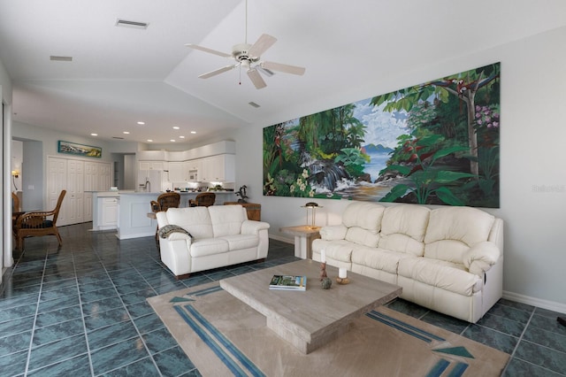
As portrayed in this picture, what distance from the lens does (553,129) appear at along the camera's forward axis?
289 cm

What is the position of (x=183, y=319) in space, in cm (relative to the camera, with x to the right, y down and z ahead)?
(-93, 122, 263)

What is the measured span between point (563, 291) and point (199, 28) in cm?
526

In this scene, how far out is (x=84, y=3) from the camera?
2963 mm

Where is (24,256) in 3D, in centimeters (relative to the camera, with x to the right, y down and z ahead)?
(-445, 116, 485)

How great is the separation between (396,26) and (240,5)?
1913 millimetres

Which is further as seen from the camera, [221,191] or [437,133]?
[221,191]

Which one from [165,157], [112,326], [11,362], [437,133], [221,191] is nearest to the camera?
[11,362]

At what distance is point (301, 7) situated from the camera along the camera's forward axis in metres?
3.31

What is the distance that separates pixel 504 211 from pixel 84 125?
9451 millimetres

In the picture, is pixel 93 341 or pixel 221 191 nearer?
pixel 93 341

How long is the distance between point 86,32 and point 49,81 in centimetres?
231

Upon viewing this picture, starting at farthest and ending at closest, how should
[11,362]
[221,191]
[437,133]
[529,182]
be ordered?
[221,191] → [437,133] → [529,182] → [11,362]

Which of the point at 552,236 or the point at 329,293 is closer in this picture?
the point at 329,293

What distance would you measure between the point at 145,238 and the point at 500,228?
6562 mm

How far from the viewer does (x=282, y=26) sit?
3.68 m

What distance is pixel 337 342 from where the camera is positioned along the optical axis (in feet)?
7.41

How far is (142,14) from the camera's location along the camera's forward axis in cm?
335

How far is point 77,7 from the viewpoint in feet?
9.90

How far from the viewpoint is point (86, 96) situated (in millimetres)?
5465

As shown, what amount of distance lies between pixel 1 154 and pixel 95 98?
7.51 ft

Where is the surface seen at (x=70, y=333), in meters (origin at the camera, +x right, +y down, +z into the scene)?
(-1.80, 1.22, 2.38)

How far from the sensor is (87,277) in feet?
12.5
